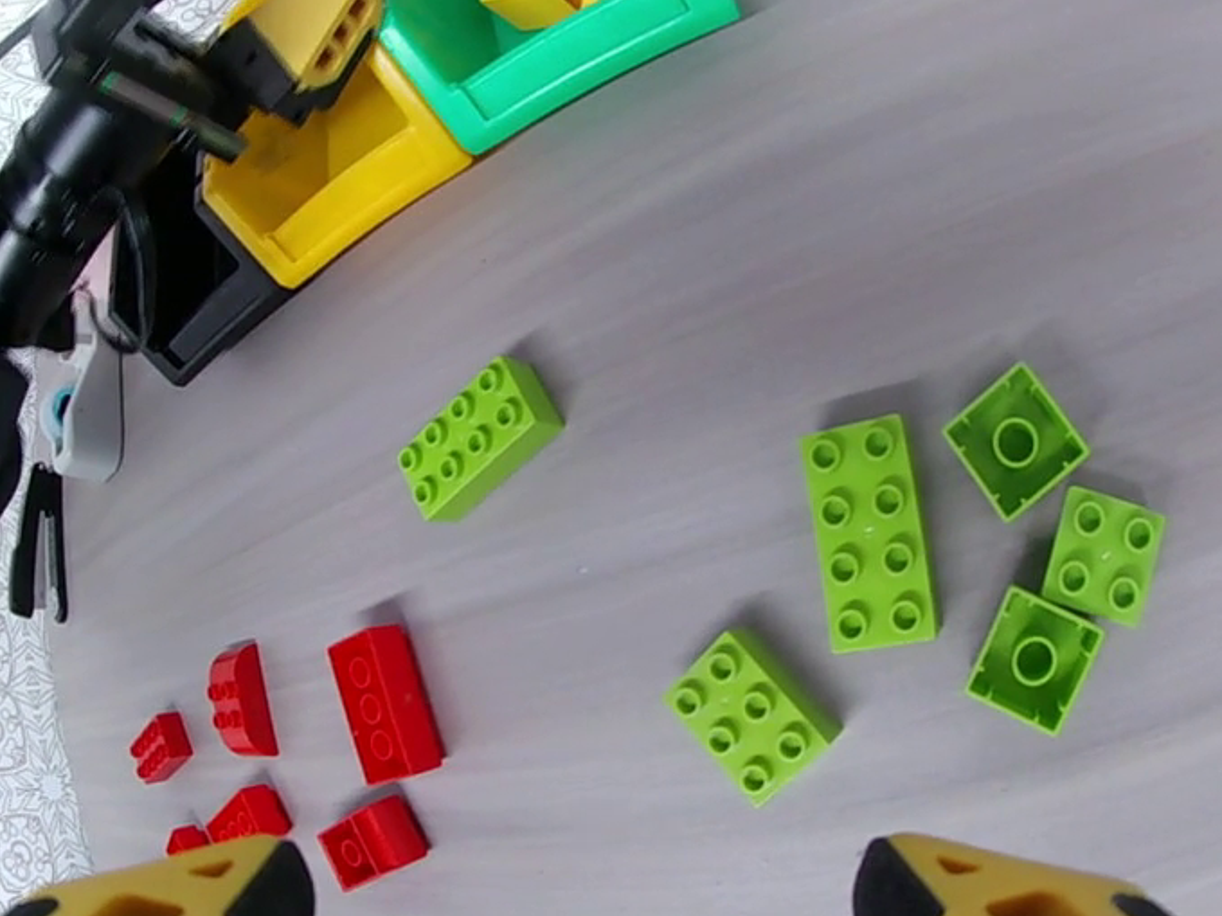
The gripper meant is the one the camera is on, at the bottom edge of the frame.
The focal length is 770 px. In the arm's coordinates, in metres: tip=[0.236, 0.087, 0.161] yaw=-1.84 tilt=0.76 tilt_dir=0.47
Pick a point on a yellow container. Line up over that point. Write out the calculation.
Yellow container: pixel (378, 121)
Spot straight below the gripper: (874, 693)
Offset right in the picture ~ -0.223 m
Offset up in the picture ~ 0.264 m
Picture right, in the arm's axes = (cos(yaw), sin(yaw)) = (cos(-1.84), sin(-1.84)) = (-0.266, -0.964)
Picture up, in the arm's axes = (-sin(yaw), cos(yaw)) = (0.964, -0.266)
Move = offset right * picture right + offset up * picture up = -0.223 * (-0.266, -0.964) + 0.264 * (0.964, -0.266) = (0.314, 0.145) m
New position = tip + move = (0.236, 0.087) + (0.314, 0.145) = (0.550, 0.232) m
Distance to move = sqrt(0.314**2 + 0.145**2) = 0.346 m
Already lined up (within 0.02 m)? 0.346 >= 0.02, so no
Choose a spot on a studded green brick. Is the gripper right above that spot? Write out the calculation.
Studded green brick: pixel (868, 524)
Spot straight below the gripper: (874, 693)
Offset right in the picture ~ 0.002 m
Offset up in the picture ~ 0.050 m
Picture right, in the arm's axes = (cos(yaw), sin(yaw)) = (cos(-1.84), sin(-1.84)) = (-0.266, -0.964)
Picture up, in the arm's axes = (-sin(yaw), cos(yaw)) = (0.964, -0.266)
Move = offset right * picture right + offset up * picture up = 0.002 * (-0.266, -0.964) + 0.050 * (0.964, -0.266) = (0.048, -0.015) m
New position = tip + move = (0.236, 0.087) + (0.048, -0.015) = (0.284, 0.072) m
Distance to move = sqrt(0.048**2 + (-0.015)**2) = 0.050 m
Lined up (within 0.02 m)? 0.050 >= 0.02, so no
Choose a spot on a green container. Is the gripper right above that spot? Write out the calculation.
Green container: pixel (488, 76)
Spot straight below the gripper: (874, 693)
Offset right in the picture ~ -0.112 m
Offset up in the picture ~ 0.219 m
Picture right, in the arm's axes = (cos(yaw), sin(yaw)) = (cos(-1.84), sin(-1.84)) = (-0.266, -0.964)
Picture up, in the arm's axes = (-sin(yaw), cos(yaw)) = (0.964, -0.266)
Move = offset right * picture right + offset up * picture up = -0.112 * (-0.266, -0.964) + 0.219 * (0.964, -0.266) = (0.241, 0.050) m
New position = tip + move = (0.236, 0.087) + (0.241, 0.050) = (0.477, 0.137) m
Distance to move = sqrt(0.241**2 + 0.050**2) = 0.246 m
Lined up (within 0.02 m)? 0.246 >= 0.02, so no
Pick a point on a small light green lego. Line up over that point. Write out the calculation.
Small light green lego: pixel (503, 418)
Spot straight below the gripper: (874, 693)
Offset right in the picture ~ -0.125 m
Offset up in the picture ~ 0.092 m
Picture right, in the arm's axes = (cos(yaw), sin(yaw)) = (cos(-1.84), sin(-1.84)) = (-0.266, -0.964)
Picture up, in the arm's axes = (-sin(yaw), cos(yaw)) = (0.964, -0.266)
Move = offset right * picture right + offset up * picture up = -0.125 * (-0.266, -0.964) + 0.092 * (0.964, -0.266) = (0.122, 0.096) m
New position = tip + move = (0.236, 0.087) + (0.122, 0.096) = (0.358, 0.183) m
Distance to move = sqrt(0.122**2 + 0.096**2) = 0.155 m
Already lined up (within 0.02 m)? 0.155 >= 0.02, so no
